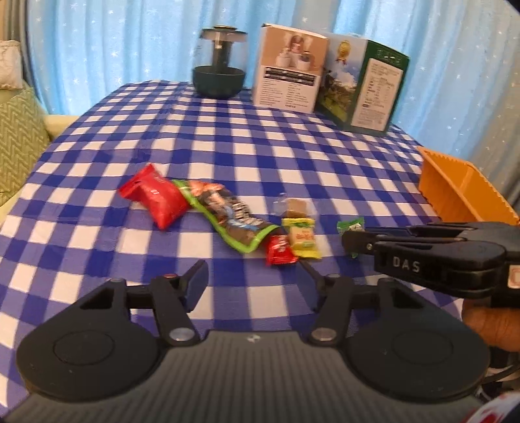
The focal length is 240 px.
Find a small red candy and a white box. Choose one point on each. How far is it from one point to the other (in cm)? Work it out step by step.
Small red candy: at (279, 252), depth: about 19.7 cm
White box: at (289, 71), depth: about 44.8 cm
Gap across the image: about 32.3 cm
Depth gap = 44.8 - 19.7 = 25.1 cm
Straight-line distance = sqrt(gap across the image^2 + depth gap^2) = sqrt(32.3^2 + 25.1^2) = 40.9 cm
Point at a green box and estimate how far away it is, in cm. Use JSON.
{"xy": [363, 87], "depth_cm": 40.1}
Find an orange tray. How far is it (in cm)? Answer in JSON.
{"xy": [455, 192], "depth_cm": 24.8}
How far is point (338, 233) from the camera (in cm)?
24.2
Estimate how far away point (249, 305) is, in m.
0.172
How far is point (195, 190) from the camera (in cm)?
22.8
